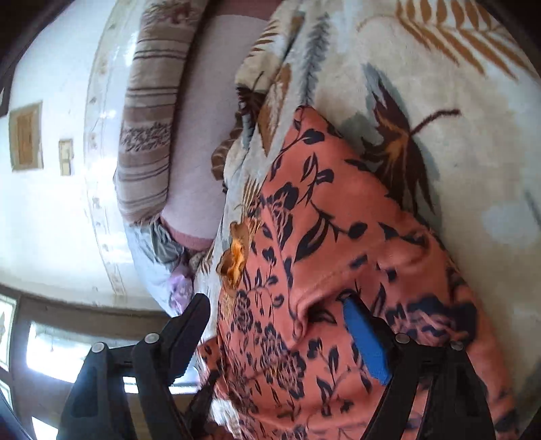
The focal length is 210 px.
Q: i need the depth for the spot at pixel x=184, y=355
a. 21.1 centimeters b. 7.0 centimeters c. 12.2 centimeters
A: b.
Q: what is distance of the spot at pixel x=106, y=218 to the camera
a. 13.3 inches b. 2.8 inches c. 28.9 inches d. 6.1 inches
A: c.
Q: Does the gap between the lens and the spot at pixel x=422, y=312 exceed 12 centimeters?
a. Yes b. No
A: b.
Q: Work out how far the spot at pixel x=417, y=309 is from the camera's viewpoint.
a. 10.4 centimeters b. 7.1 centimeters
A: b.
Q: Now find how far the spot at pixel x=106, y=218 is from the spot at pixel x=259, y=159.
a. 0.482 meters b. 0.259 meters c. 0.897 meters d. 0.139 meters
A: c.
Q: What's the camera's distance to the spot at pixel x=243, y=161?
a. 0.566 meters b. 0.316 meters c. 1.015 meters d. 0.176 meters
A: b.
